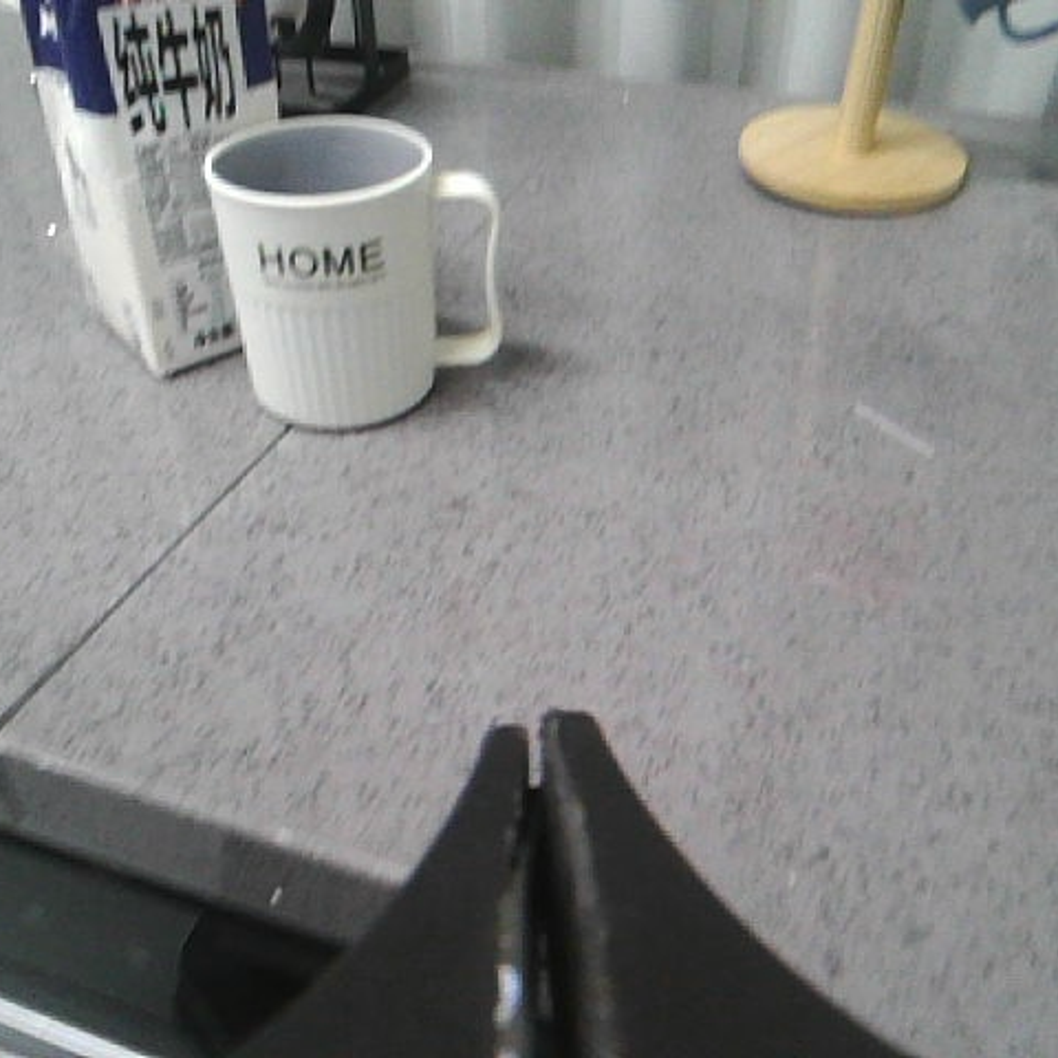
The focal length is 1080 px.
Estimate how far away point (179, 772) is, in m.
0.303
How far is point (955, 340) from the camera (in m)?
0.483
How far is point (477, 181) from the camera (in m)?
0.411
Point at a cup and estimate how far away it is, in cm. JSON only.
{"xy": [331, 347], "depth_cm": 40.5}
